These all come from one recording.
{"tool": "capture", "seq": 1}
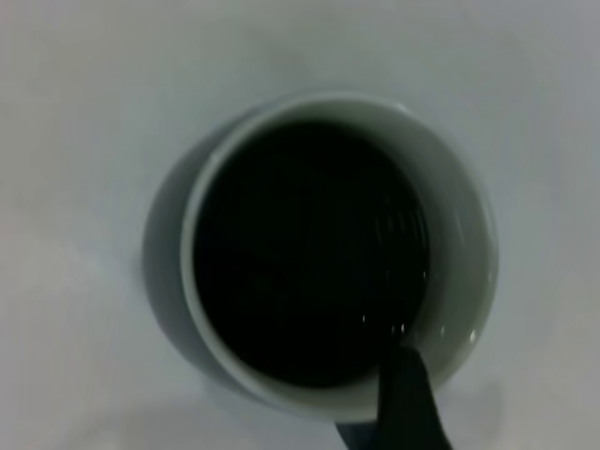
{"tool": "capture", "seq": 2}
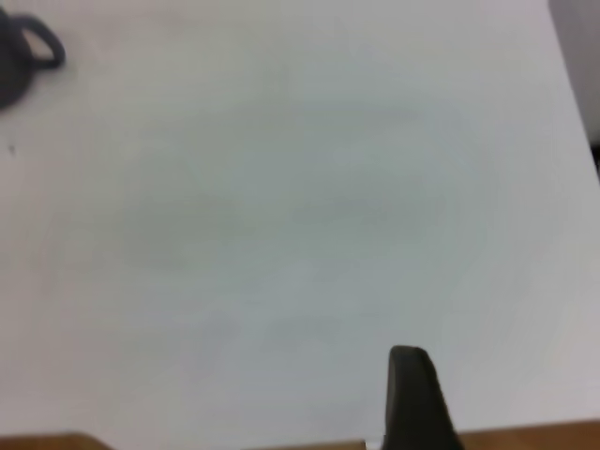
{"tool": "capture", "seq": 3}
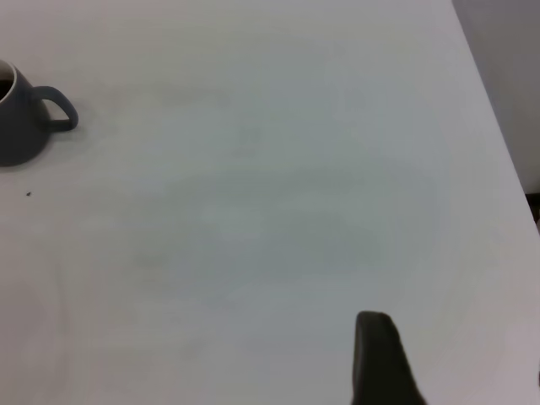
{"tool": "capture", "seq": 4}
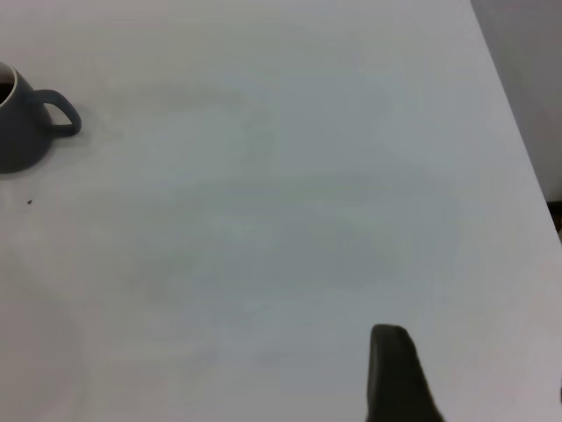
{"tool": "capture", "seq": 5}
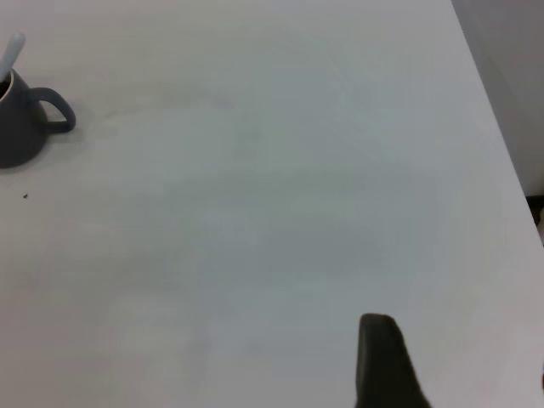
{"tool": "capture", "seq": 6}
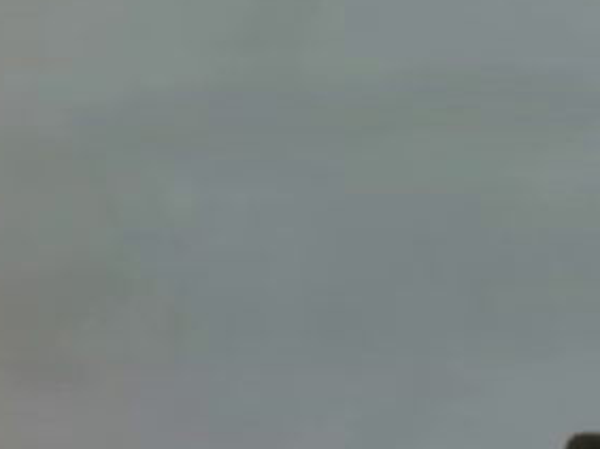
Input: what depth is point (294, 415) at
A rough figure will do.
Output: Approx. 49 cm.
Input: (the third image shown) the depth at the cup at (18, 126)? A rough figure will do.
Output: Approx. 53 cm.
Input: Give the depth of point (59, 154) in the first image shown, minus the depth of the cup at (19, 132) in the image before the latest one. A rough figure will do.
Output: -32 cm.
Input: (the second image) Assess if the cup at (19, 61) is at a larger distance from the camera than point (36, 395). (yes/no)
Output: Yes.
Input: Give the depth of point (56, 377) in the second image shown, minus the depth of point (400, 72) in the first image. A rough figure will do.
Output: 19 cm.
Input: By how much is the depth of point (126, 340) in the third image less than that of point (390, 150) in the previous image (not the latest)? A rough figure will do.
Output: 11 cm.
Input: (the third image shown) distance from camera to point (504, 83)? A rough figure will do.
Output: Approx. 100 cm.
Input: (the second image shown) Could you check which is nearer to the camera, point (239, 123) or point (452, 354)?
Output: Point (452, 354).
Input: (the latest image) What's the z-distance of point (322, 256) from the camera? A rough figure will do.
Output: Approx. 52 cm.
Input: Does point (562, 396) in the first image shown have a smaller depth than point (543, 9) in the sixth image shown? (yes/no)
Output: Yes.
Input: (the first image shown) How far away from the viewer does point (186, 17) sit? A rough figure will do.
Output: Approx. 23 cm.
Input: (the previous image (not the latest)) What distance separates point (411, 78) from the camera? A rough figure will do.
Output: Approx. 63 cm.
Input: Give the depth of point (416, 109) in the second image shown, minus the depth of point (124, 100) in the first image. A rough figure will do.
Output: 32 cm.
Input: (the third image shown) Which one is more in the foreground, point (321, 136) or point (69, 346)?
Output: Point (69, 346).
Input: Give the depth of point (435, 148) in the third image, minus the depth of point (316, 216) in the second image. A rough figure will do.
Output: 8 cm.
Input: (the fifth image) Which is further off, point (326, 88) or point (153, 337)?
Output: Point (326, 88).
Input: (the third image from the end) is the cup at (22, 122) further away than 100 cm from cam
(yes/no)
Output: No.
